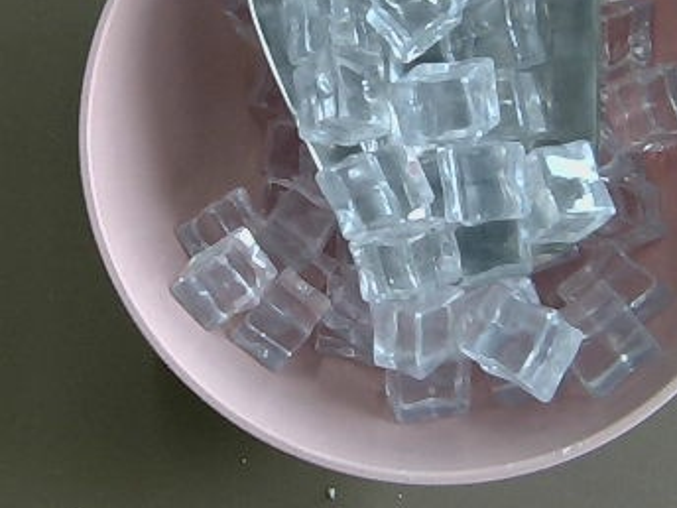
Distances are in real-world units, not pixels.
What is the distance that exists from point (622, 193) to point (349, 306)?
95 mm

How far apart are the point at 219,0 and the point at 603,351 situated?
169 mm

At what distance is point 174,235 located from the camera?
0.995ft

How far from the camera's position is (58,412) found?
1.173ft

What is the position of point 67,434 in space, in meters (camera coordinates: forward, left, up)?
(0.357, 0.105, -0.070)

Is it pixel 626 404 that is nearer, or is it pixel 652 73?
pixel 626 404

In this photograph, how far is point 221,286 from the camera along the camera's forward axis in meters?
0.281

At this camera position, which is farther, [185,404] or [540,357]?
[185,404]

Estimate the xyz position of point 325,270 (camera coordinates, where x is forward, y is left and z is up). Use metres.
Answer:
(0.296, 0.004, -0.005)

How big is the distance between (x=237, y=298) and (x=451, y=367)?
70 mm

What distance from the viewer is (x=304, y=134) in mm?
262

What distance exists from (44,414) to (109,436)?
0.027 m

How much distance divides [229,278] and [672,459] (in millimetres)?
180

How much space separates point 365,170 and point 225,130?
0.296 ft

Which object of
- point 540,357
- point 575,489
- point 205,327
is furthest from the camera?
point 575,489

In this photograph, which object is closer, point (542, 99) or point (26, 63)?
point (542, 99)

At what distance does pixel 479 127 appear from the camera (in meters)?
0.251

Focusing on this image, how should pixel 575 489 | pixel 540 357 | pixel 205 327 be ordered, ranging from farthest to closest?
1. pixel 575 489
2. pixel 205 327
3. pixel 540 357

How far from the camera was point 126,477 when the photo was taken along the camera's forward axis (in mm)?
355

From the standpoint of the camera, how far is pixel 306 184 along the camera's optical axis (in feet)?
0.973

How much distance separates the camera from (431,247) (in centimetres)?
26.4

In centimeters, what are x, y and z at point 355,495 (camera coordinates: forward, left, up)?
(35.0, -0.6, -9.0)

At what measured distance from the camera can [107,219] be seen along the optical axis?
26.3cm
